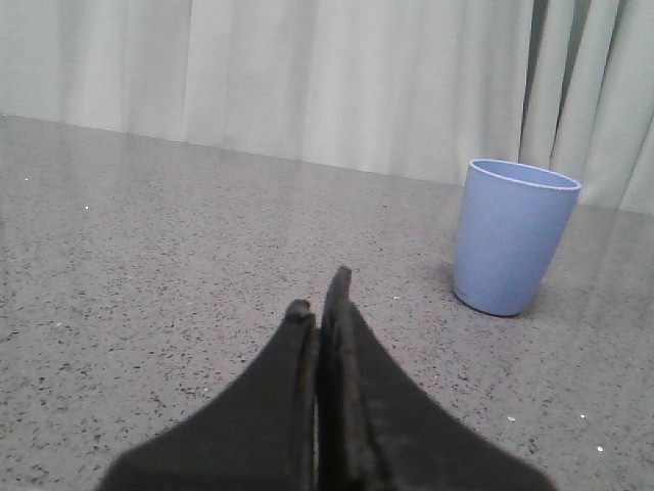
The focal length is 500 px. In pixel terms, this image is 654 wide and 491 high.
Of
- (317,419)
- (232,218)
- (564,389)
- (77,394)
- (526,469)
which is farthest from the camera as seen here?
(232,218)

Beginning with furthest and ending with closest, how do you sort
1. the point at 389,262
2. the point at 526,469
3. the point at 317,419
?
the point at 389,262 > the point at 317,419 > the point at 526,469

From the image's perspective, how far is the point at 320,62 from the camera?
2.435ft

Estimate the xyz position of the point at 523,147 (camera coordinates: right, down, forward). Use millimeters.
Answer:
(301, -115, 774)

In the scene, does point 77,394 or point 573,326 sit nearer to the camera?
point 77,394

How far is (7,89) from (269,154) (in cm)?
39.7

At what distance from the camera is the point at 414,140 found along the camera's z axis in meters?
0.775

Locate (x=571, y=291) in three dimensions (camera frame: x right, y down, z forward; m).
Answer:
(0.219, 0.061, 0.452)

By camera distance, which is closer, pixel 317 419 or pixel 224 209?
pixel 317 419

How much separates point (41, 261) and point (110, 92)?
46.9cm

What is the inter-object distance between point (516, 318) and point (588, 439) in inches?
4.99

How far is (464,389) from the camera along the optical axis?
0.940 ft

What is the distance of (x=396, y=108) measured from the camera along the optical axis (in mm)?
759

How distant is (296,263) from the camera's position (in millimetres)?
415

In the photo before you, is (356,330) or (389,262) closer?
(356,330)

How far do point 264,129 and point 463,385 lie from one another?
56.5 centimetres

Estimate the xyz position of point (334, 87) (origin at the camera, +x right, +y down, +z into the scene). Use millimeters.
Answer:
(10, -203, 754)

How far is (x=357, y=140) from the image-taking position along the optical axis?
77.9 centimetres

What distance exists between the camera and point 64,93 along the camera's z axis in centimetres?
75.1

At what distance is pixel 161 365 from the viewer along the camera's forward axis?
0.265 m

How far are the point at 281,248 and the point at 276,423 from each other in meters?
0.377

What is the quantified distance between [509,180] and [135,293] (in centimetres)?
25.9

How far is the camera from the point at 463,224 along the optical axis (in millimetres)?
379
